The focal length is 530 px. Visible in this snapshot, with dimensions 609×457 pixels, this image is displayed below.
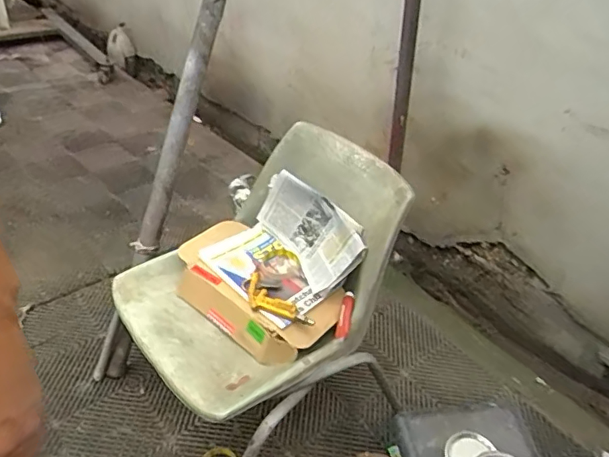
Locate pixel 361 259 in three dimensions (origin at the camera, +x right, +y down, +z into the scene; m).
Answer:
(0.116, 0.065, 1.086)

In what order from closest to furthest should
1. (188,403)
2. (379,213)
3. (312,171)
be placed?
1. (188,403)
2. (379,213)
3. (312,171)

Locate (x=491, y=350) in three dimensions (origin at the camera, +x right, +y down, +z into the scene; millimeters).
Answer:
(556, 363, 1572)

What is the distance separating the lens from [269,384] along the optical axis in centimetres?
98.3

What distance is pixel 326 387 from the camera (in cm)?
138.4

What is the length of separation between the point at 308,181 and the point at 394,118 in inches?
24.85

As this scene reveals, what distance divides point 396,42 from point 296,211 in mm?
693

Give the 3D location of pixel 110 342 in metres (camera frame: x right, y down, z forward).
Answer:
(-0.491, 0.289, 1.336)

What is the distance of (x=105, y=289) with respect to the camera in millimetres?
1592

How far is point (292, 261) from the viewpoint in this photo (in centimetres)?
116.8

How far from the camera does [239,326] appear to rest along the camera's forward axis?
1.074 meters

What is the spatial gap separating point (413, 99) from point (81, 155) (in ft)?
4.629

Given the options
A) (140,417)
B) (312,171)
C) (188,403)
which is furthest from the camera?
(140,417)

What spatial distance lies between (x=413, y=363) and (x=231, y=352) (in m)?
0.629

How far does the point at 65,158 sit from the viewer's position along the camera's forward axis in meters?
2.209

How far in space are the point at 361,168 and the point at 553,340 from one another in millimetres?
960

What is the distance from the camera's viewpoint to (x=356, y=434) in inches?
51.10

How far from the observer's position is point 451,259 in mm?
1837

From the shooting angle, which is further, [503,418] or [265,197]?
[265,197]

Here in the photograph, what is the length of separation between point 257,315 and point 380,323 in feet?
1.905

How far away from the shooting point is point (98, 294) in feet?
5.168

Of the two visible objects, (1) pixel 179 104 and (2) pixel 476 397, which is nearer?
(1) pixel 179 104

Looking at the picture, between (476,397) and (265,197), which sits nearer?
(265,197)
